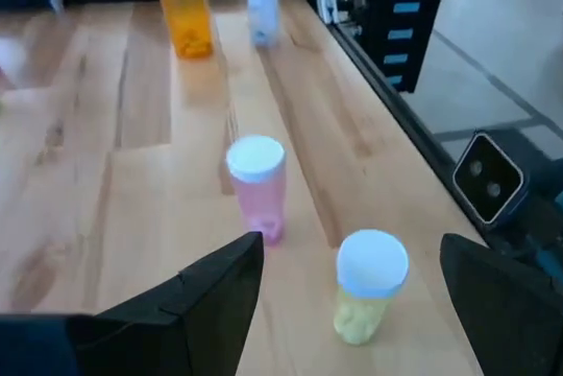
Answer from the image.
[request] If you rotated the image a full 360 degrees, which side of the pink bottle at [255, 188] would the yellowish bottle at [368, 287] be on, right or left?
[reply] right
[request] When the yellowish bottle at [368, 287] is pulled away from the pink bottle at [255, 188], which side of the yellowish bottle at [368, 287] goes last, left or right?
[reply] left
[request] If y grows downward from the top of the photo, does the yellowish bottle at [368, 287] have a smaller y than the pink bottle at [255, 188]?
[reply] no
